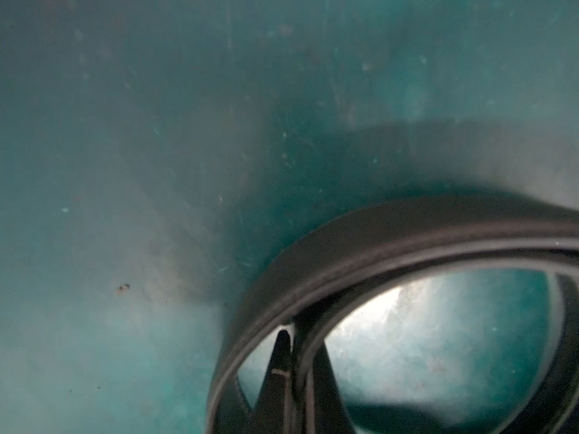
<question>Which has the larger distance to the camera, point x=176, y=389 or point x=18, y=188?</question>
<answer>Point x=176, y=389</answer>
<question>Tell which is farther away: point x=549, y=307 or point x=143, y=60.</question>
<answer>Point x=549, y=307</answer>
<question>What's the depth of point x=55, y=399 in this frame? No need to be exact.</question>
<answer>Approx. 12 centimeters</answer>
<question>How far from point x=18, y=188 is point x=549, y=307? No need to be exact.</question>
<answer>Approx. 21 centimeters</answer>
